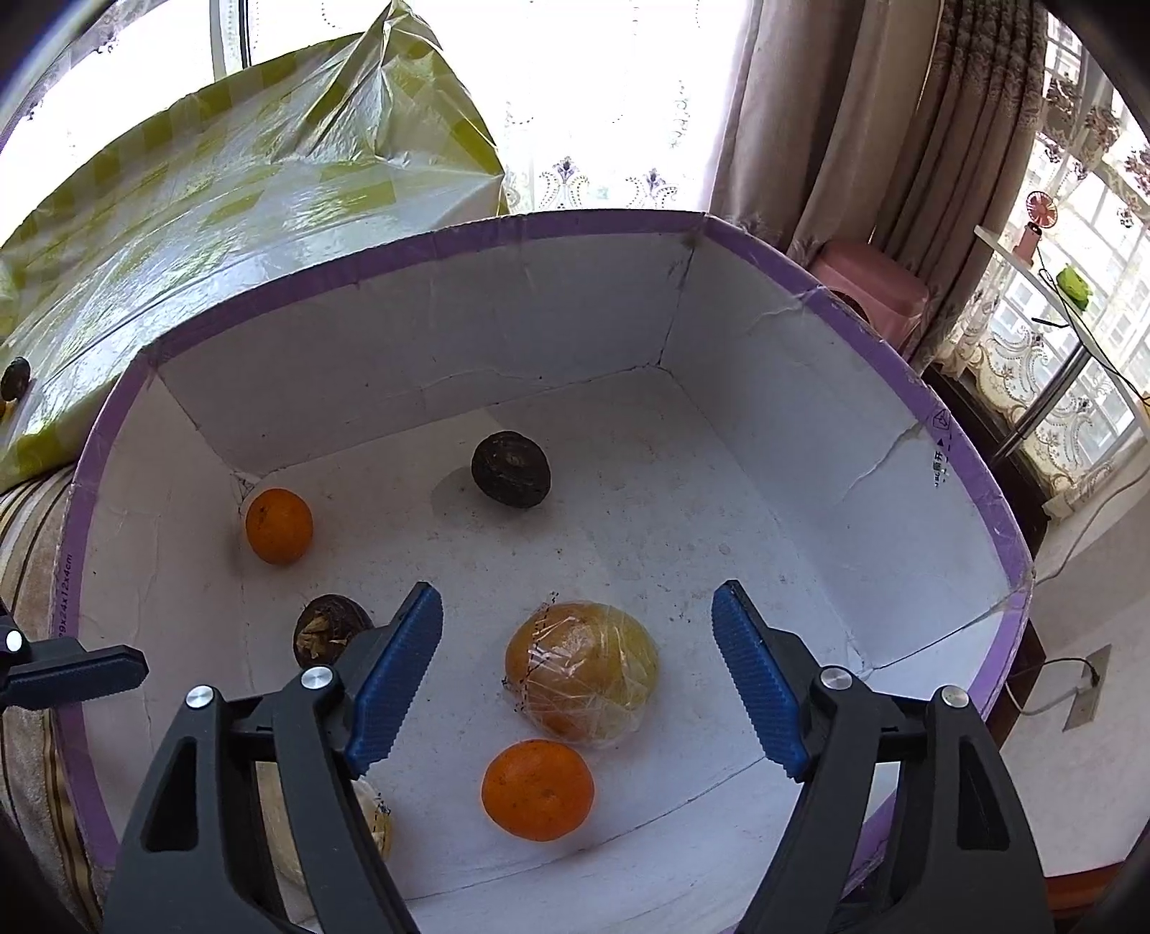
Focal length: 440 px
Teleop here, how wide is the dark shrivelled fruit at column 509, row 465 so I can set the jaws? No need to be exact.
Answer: 40 millimetres
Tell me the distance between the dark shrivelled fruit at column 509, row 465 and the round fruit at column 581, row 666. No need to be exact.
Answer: 100 millimetres
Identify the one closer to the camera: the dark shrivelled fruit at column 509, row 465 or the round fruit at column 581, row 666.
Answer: the round fruit
